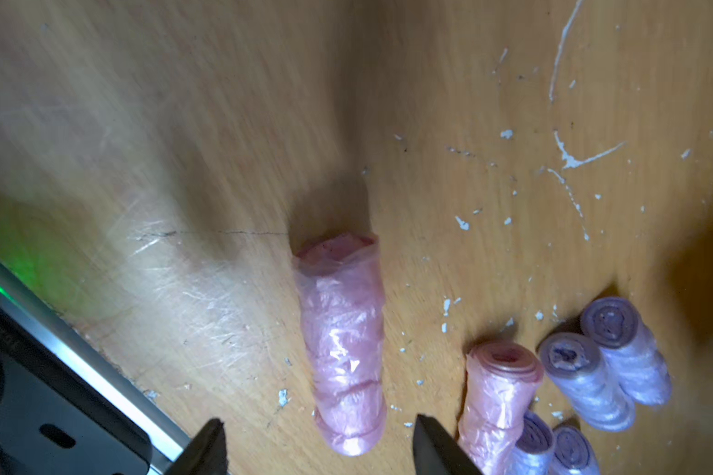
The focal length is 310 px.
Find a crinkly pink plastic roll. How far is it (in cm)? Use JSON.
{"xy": [342, 351], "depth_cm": 13.6}
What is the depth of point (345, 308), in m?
0.128
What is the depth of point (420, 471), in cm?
7.1
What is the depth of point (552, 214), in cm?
18.5
